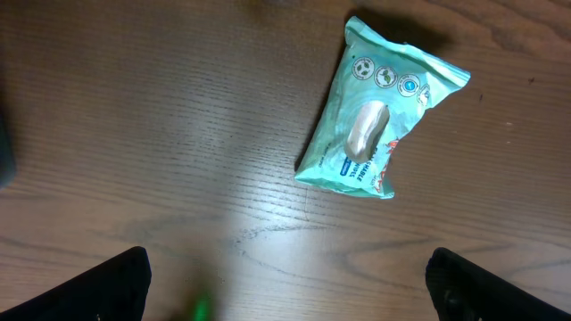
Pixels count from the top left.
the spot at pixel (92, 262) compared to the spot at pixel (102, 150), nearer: The spot at pixel (102, 150)
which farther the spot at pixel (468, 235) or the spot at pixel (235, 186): The spot at pixel (468, 235)
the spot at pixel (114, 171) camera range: 24.6 centimeters
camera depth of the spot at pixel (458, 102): 22.8 centimeters
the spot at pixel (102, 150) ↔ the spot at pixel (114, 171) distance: 2.1 centimeters
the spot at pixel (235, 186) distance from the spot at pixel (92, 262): 18.0 centimeters
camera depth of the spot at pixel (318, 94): 22.1 centimeters
